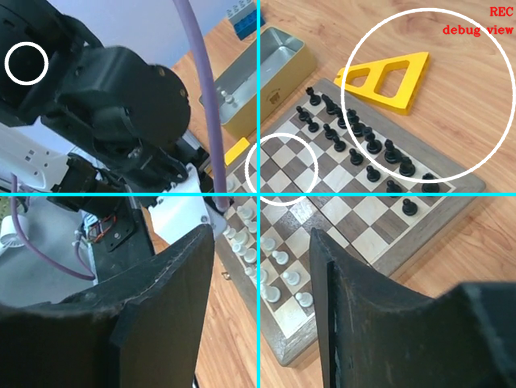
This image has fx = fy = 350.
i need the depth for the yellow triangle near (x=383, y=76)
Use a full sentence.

The yellow triangle near (x=383, y=76) sits 48.8 centimeters from the camera.

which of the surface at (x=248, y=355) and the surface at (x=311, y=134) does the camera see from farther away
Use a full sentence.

From the camera's viewpoint, the farther of the surface at (x=248, y=355) and the surface at (x=311, y=134) is the surface at (x=311, y=134).

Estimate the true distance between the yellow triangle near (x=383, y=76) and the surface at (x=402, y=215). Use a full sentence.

The 3D distance between the yellow triangle near (x=383, y=76) and the surface at (x=402, y=215) comes to 22.7 centimeters.

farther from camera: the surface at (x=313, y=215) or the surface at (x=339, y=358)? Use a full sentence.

Comparing the surface at (x=339, y=358) and the surface at (x=313, y=215), the more distant object is the surface at (x=313, y=215).

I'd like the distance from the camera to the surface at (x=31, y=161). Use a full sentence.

The range from the camera to the surface at (x=31, y=161) is 52.1 centimeters.

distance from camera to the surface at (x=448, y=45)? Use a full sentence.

The camera depth at the surface at (x=448, y=45) is 46.4 centimeters.

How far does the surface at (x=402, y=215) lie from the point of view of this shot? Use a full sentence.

The depth of the surface at (x=402, y=215) is 37.0 centimeters.

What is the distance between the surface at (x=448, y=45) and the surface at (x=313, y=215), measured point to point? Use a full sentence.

Measured point to point, the surface at (x=448, y=45) and the surface at (x=313, y=215) are 30.6 centimeters apart.

